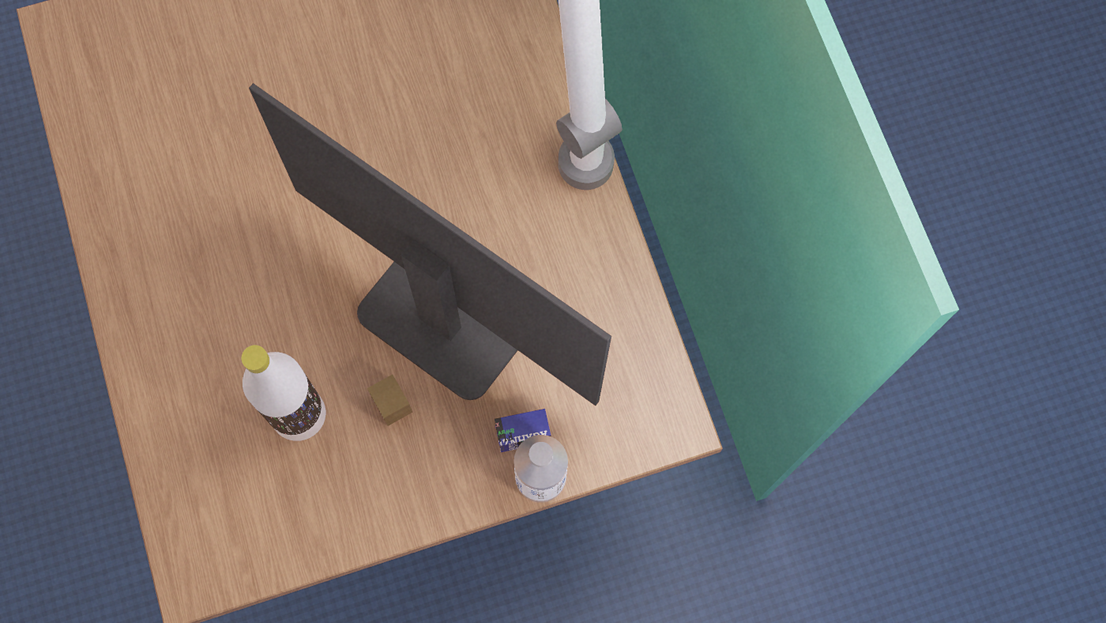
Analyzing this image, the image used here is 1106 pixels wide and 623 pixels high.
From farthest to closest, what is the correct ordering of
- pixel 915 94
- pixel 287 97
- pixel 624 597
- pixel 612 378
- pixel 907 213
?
pixel 915 94
pixel 624 597
pixel 287 97
pixel 612 378
pixel 907 213

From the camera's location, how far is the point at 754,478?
252.7cm

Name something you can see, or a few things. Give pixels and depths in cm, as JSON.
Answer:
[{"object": "block", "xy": [389, 400], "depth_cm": 180.8}, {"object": "box", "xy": [521, 428], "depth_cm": 180.2}]

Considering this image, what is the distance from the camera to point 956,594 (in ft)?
8.275

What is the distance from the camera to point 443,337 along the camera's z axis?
1878 mm

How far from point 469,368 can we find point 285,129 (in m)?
0.450

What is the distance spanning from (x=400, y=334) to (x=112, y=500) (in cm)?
97.9

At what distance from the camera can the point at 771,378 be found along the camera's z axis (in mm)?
2166

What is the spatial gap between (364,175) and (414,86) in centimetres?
49.8

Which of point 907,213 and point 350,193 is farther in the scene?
point 350,193

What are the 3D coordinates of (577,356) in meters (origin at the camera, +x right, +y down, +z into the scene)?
(0.029, 0.054, 1.603)

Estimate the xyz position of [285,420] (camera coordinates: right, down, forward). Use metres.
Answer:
(-0.343, 0.139, 1.720)

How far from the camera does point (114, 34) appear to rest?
2.021m

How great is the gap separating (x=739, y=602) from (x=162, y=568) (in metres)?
1.150

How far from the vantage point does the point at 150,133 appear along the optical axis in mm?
1975

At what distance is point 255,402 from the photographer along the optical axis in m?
1.660

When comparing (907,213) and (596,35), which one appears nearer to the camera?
(907,213)

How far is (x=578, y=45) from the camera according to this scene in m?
1.620
